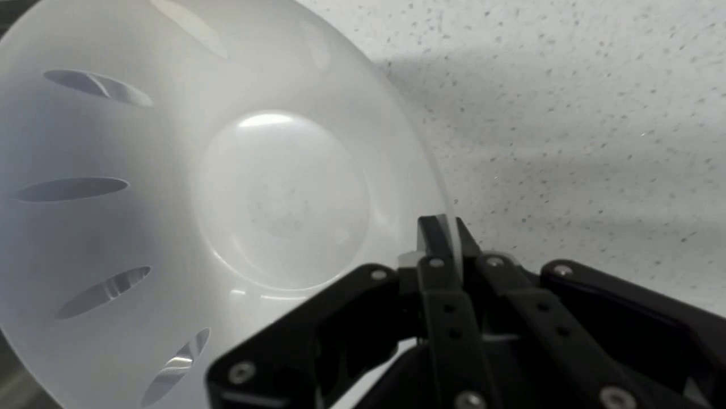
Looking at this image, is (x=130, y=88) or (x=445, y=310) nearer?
(x=445, y=310)

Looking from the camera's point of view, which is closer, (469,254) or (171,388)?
(469,254)

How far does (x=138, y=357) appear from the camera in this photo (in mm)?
199

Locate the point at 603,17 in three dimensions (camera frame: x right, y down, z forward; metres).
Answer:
(0.129, -0.101, 0.225)

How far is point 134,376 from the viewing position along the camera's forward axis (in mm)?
195

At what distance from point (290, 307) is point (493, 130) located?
0.160m

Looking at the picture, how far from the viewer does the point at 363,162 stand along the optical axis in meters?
0.208

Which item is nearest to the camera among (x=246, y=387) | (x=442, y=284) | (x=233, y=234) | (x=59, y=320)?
(x=246, y=387)

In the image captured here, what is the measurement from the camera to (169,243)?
0.714ft

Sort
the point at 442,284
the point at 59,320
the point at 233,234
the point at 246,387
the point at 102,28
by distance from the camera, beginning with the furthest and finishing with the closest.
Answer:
the point at 233,234, the point at 59,320, the point at 102,28, the point at 442,284, the point at 246,387

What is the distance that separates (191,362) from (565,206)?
0.233 m

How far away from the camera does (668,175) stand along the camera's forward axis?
24.1cm

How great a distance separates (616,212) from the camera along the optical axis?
0.833ft

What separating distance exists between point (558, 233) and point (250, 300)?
0.635ft

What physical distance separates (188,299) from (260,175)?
76 millimetres

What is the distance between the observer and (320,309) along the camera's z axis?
10.6cm

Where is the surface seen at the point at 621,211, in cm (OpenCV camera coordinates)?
(15.5, 0.4, 25.3)

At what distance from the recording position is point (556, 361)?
0.081 metres

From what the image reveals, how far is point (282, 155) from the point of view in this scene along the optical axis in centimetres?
21.4

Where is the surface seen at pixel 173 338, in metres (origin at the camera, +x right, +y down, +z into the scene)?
(-0.098, 0.068, 0.212)

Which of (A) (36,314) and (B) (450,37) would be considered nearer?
(A) (36,314)

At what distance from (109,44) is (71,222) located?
8.2cm

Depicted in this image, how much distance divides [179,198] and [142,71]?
0.228ft
